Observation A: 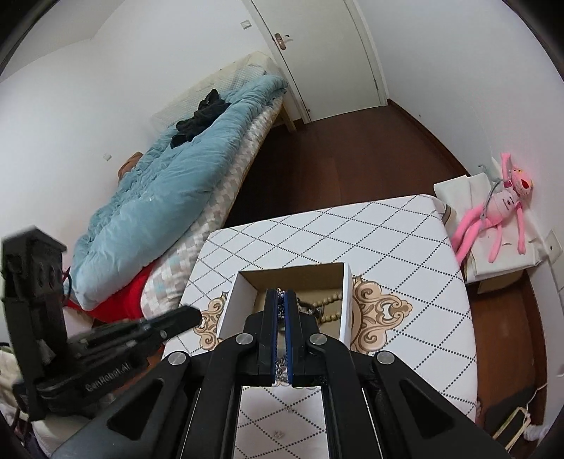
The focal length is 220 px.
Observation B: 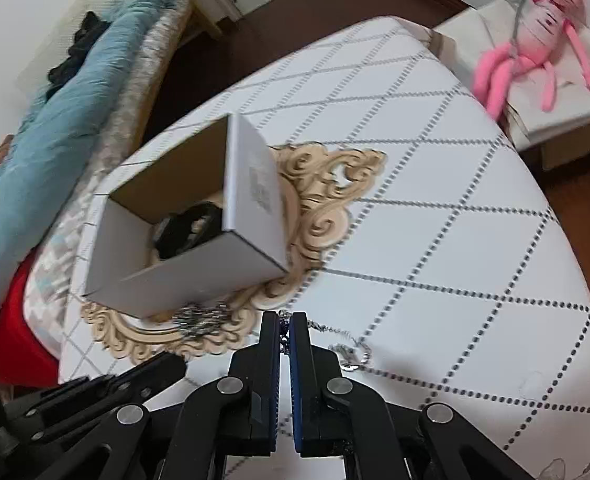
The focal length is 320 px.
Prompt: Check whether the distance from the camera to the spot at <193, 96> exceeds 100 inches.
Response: no

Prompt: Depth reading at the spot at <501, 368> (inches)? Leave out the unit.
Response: 5.5

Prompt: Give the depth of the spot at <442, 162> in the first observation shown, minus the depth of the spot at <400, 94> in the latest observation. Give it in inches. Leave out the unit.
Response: 28.0

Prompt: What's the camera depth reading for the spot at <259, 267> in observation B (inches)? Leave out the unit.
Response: 8.6

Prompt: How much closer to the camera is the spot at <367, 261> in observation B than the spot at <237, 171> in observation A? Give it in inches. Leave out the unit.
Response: 24.5

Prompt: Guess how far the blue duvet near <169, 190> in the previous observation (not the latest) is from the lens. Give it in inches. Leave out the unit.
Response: 22.3

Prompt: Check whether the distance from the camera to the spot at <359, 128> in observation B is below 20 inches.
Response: yes

